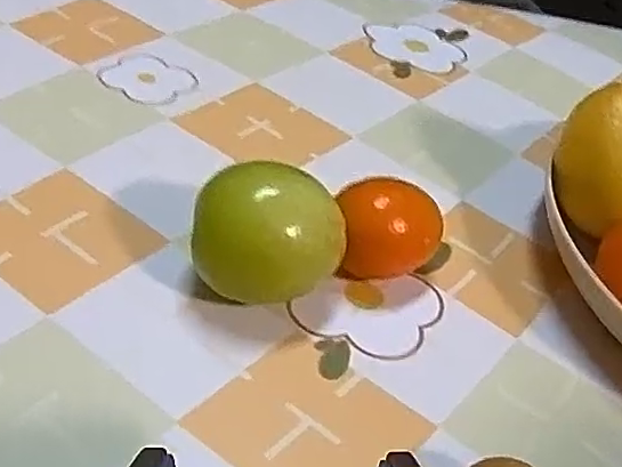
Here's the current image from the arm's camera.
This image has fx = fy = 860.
Q: After a 90-degree clockwise rotation of the image, is the lemon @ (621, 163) positioned above or below the orange @ (393, 220)?
A: below
Q: If the robot exchanged the positions of the orange @ (393, 220) and the lemon, would the orange @ (393, 220) appear on the left or right of the lemon?
A: right
